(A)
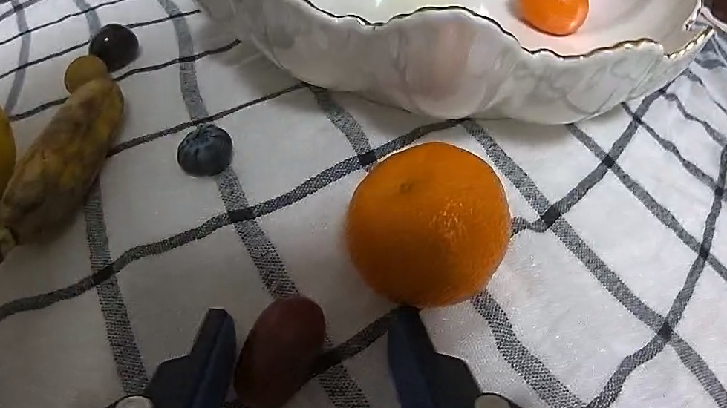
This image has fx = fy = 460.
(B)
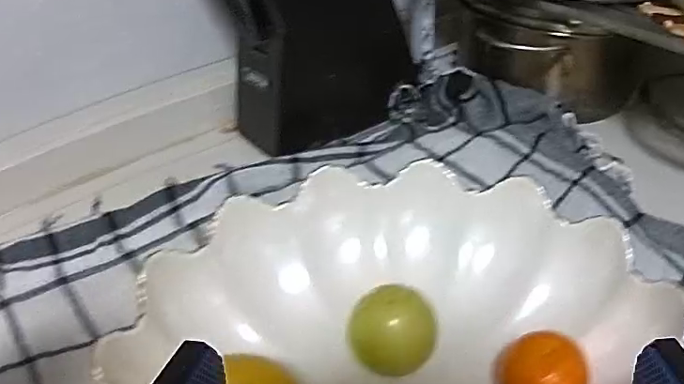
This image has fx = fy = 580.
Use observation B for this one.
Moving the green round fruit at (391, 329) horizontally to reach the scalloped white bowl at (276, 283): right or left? left
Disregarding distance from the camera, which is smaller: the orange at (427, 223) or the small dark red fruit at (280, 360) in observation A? the small dark red fruit
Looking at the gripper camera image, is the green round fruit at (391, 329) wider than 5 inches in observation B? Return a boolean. false
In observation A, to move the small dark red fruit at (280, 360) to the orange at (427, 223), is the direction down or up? up
